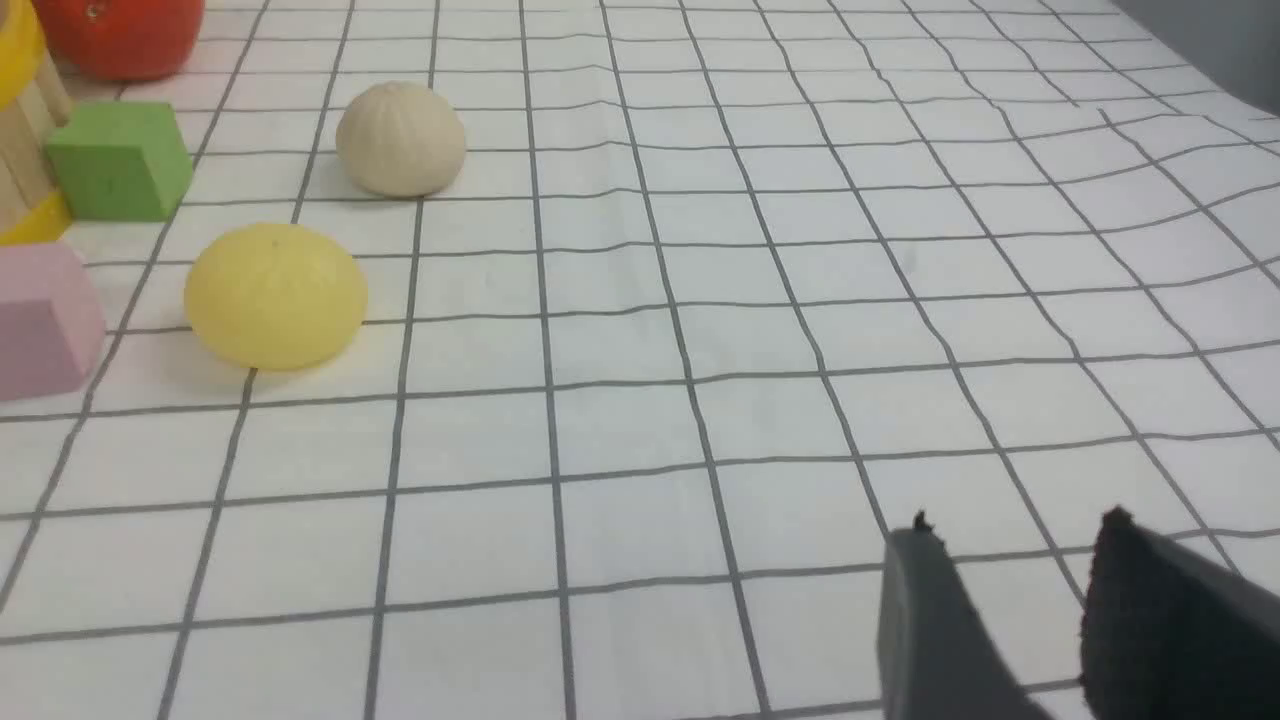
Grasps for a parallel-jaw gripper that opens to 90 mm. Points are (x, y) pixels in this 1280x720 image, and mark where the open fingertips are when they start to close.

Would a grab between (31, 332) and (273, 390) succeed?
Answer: No

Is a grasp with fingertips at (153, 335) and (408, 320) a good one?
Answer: Yes

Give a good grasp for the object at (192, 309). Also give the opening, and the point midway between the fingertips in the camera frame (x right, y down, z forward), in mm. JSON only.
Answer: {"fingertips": [[159, 346], [402, 304]], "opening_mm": 77, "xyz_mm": [-125, -18, 304]}

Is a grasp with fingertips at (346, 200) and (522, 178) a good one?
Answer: No

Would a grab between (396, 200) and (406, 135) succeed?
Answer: Yes

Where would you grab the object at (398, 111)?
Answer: [[303, 191], [510, 150]]

